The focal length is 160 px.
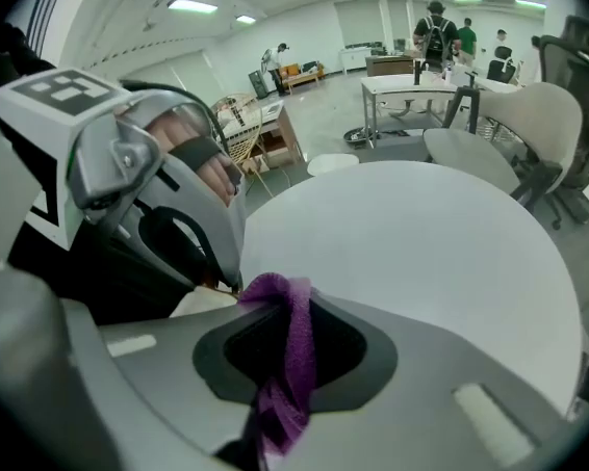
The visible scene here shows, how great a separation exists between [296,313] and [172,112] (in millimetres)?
169

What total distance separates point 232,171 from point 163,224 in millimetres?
71

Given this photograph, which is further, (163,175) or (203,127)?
(203,127)

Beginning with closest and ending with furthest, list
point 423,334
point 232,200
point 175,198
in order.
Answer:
point 423,334 < point 175,198 < point 232,200

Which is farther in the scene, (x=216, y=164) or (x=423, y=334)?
(x=216, y=164)

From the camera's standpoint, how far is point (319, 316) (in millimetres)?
89

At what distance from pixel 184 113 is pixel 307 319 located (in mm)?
176

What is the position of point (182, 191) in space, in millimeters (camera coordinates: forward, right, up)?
(72, -60, 22)

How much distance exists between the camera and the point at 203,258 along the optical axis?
139 millimetres

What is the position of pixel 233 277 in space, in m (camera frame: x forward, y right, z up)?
(0.120, -0.048, -0.033)

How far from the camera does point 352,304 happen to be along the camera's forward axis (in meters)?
0.09

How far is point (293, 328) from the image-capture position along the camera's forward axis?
95 mm

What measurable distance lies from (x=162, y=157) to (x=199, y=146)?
3.8cm

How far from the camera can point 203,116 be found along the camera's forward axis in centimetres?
10.6

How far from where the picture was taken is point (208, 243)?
9.6 centimetres

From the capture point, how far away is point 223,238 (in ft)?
0.31

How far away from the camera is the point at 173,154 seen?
7.3cm

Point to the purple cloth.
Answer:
[288, 369]
